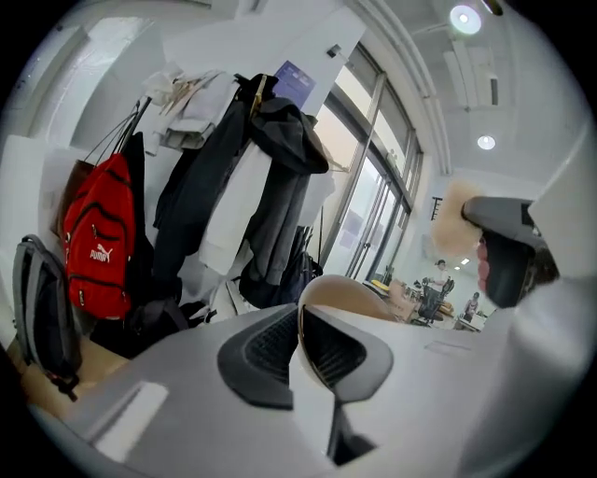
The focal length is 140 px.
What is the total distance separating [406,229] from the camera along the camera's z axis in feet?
10.387

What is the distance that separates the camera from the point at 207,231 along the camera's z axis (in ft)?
1.307

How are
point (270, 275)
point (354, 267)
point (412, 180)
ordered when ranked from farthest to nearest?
point (412, 180), point (354, 267), point (270, 275)

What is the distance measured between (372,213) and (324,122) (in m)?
1.590

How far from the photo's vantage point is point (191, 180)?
0.359m

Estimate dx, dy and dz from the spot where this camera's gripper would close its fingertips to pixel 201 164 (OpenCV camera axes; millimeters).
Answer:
(-305, -275, 251)

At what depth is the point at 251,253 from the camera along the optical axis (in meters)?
0.856

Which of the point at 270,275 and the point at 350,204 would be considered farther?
the point at 350,204

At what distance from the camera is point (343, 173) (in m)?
1.672

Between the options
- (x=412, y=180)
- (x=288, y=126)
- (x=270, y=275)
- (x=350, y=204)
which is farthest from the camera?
(x=412, y=180)

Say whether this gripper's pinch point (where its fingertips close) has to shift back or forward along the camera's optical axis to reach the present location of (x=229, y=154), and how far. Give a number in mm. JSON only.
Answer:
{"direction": "forward", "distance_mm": 285}

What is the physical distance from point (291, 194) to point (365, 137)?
1.913 meters

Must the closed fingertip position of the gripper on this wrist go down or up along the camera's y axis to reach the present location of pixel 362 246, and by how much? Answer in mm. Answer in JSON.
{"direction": "down", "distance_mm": 117}

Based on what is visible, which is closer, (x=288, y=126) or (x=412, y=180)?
(x=288, y=126)

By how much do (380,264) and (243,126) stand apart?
3.443 meters

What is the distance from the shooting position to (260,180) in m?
0.460

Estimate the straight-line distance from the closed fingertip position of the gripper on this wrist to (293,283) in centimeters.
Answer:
65.9

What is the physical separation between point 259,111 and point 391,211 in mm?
3080

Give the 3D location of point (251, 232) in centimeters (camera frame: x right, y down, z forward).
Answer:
(-20.8, -1.4, 63.0)

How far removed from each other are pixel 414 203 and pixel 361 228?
248.1 centimetres

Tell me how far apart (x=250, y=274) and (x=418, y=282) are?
4355 mm

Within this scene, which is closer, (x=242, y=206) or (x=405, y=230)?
(x=242, y=206)

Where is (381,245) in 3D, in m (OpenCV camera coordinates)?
(1.813, 0.193, 2.708)

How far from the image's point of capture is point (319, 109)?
0.893 meters

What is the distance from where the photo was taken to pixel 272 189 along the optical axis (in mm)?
566

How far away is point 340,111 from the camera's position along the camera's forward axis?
135.6 cm

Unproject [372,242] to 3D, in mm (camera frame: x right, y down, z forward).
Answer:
(1429, 118, 2445)
